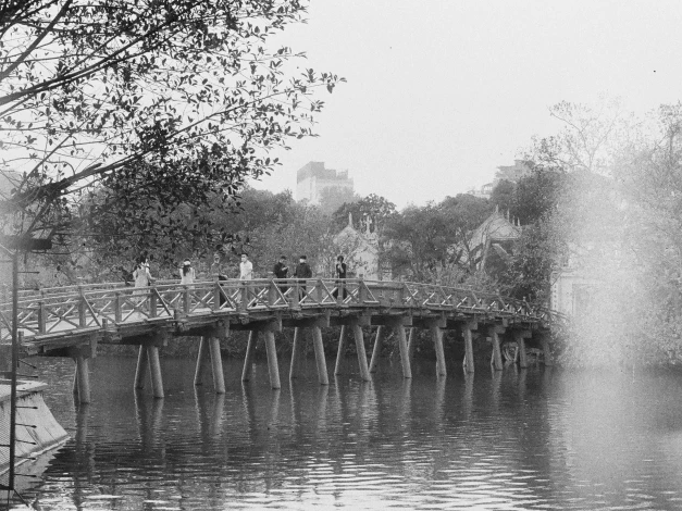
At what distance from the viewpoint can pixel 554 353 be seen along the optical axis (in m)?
56.0

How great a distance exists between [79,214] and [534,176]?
5417 cm

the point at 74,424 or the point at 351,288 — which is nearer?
the point at 74,424

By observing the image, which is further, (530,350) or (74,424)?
(530,350)

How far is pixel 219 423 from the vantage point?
96.1 feet

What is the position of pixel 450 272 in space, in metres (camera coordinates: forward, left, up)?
(60.99, -5.01, -0.77)

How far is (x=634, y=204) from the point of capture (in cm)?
4884

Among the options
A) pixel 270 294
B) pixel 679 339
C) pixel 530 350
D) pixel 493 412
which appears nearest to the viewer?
pixel 493 412

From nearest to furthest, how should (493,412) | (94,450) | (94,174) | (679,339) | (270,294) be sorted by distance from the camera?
1. (94,174)
2. (94,450)
3. (493,412)
4. (270,294)
5. (679,339)

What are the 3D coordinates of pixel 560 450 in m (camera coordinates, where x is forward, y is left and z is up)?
(24.93, -4.09, -3.63)

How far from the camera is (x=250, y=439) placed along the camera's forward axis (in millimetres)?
26133

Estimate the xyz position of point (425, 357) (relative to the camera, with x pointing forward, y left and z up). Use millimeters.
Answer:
(60179, -3819, -4580)

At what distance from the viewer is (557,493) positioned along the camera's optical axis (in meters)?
19.2

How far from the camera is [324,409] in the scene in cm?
3393

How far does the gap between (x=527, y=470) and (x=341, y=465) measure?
306cm

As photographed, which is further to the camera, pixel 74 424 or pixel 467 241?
pixel 467 241

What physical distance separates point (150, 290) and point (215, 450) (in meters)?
10.2

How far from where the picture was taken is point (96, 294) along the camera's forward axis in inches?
1211

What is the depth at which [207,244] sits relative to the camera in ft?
54.9

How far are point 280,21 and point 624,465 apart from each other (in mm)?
10546

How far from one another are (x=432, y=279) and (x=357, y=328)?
16.8 m

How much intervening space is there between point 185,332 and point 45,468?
48.8ft

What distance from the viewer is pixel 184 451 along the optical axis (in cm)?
2377
